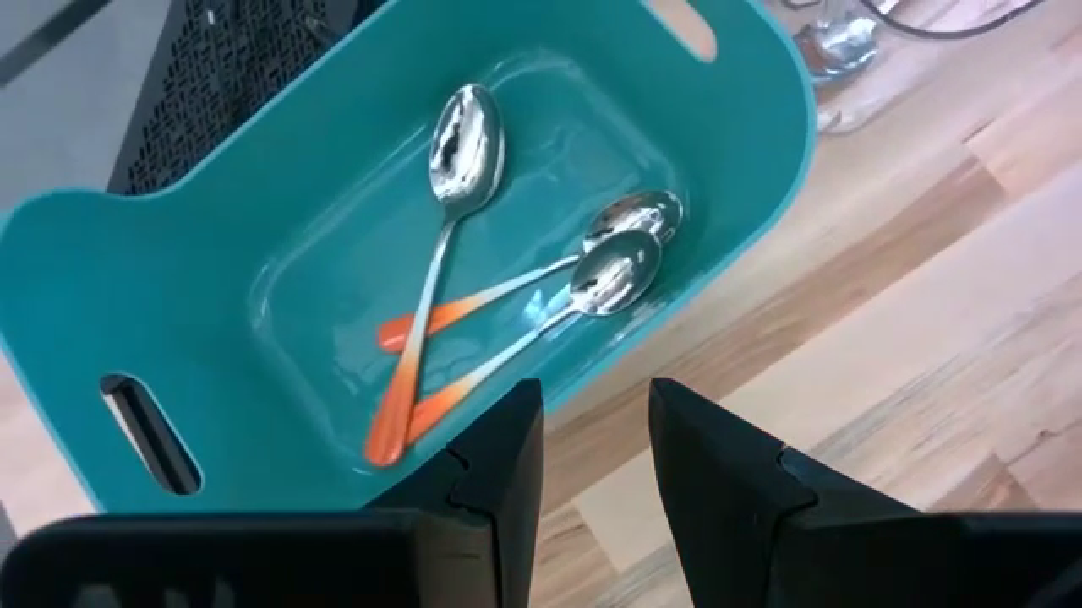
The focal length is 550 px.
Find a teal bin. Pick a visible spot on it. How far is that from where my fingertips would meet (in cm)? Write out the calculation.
Where the fingertips would meet: at (597, 405), depth ≈ 11.0 cm
Teal bin: at (212, 289), depth ≈ 28.2 cm
Ahead = object depth - fingertip depth = 28.2 - 11.0 = 17.2 cm
Right of the fingertips ≈ -18.3 cm
Down from the fingertips ≈ -3.0 cm
Distance = √(ahead² + right² + down²) = √(17.2² + (-18.3)² + (-3.0)²) = 25.3 cm
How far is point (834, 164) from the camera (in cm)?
28.2
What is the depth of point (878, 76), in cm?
28.0
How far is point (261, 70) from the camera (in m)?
0.636
